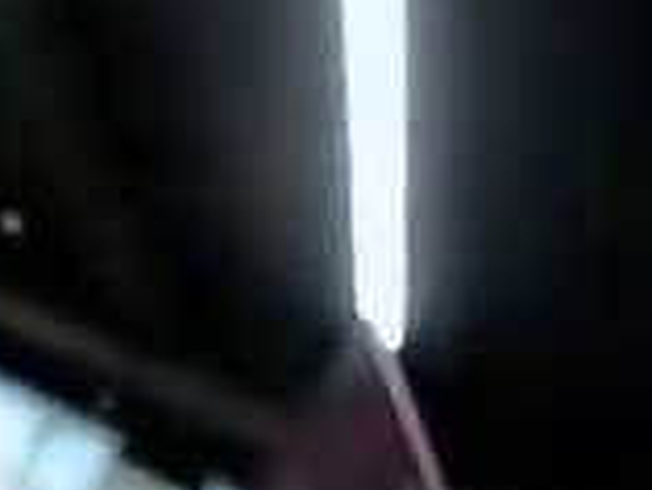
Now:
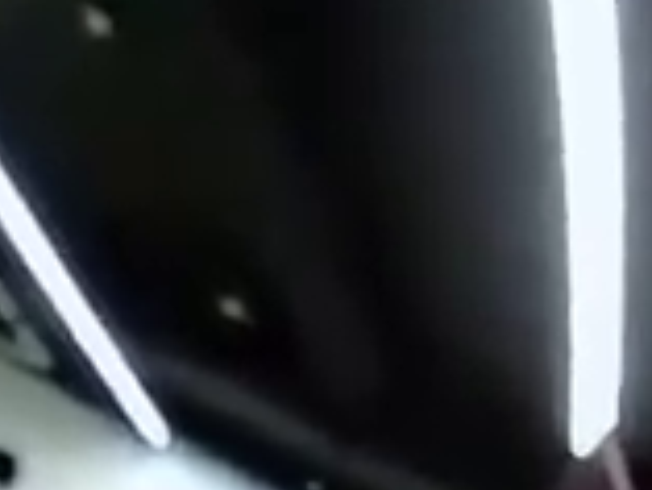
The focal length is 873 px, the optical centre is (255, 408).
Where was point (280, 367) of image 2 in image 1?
[64, 280]
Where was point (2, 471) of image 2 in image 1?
out of view
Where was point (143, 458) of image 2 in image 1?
out of view
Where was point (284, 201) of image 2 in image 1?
[62, 110]
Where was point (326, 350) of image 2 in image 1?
[109, 261]
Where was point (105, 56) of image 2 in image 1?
out of view
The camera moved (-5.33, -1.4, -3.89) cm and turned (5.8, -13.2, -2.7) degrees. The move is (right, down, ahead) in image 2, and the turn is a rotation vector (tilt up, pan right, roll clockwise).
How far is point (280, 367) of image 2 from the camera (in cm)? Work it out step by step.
Same point in image 1: (64, 280)
Lens distortion: small
Without the rotation = (64, 280) rotated by (-5.8, 13.2, 2.7) degrees = (273, 368)
Shift in x = 273 − 280 = -7 px, too small to triangulate
Depth by eye ≈ 427.1 cm
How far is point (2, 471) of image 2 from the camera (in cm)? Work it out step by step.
Same point in image 1: out of view, so can't triangulate
Depth by eye ≈ 343.3 cm
